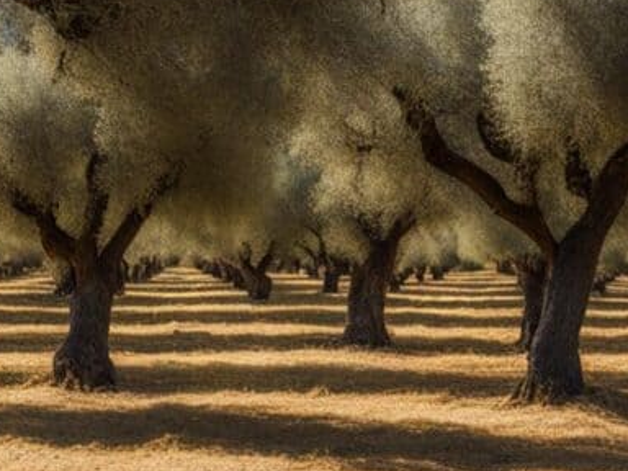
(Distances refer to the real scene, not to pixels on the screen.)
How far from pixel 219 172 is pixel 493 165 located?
17.0ft

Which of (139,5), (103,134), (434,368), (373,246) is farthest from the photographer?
(373,246)

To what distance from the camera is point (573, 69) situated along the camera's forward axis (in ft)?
54.8

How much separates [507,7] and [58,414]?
933 cm

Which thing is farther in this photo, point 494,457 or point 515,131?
point 515,131

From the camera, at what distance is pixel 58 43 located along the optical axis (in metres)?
12.6

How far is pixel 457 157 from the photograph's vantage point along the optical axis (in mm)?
19196

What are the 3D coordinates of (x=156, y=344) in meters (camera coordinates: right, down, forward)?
(-4.30, 2.96, 30.86)

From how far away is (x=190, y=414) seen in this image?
17.7m

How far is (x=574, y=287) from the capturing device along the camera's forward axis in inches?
749

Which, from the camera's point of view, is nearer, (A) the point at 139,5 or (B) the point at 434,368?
(A) the point at 139,5

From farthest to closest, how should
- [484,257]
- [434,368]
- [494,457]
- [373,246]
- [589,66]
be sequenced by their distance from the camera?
[484,257]
[373,246]
[434,368]
[589,66]
[494,457]

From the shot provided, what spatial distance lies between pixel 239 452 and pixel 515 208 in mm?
7491

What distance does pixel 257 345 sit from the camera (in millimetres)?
30622

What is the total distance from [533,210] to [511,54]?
11.7ft

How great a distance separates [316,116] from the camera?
18.3 metres

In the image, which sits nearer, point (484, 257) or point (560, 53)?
point (560, 53)

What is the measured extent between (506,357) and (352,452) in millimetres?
15349

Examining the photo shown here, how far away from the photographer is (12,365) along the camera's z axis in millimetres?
24823

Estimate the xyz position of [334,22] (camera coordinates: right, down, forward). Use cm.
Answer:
(21, -215, 1135)

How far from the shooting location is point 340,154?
20.4m

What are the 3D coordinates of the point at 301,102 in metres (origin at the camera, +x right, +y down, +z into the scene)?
(-0.18, -1.95, 16.48)

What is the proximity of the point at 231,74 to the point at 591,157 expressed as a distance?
7347 mm
